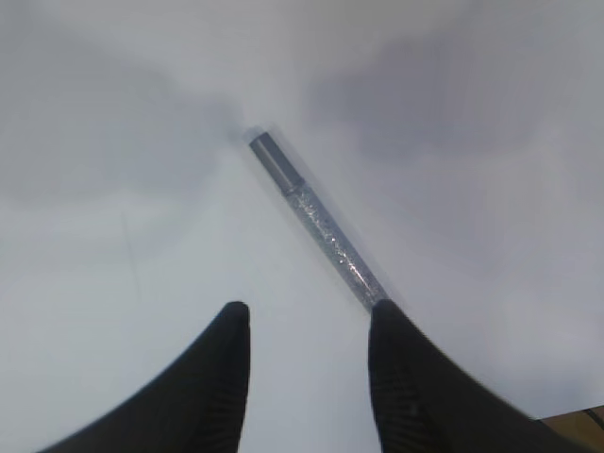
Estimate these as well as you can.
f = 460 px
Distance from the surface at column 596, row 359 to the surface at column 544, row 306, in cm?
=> 5.6cm.
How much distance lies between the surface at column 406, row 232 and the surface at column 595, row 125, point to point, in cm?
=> 12.7cm.
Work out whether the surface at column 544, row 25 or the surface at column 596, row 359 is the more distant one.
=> The surface at column 596, row 359.
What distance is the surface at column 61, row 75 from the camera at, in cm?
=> 21.9cm.
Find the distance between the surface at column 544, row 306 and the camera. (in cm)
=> 28.3cm.
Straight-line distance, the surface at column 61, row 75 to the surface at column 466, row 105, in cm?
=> 20.6cm.
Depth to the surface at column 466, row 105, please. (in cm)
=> 25.6cm.
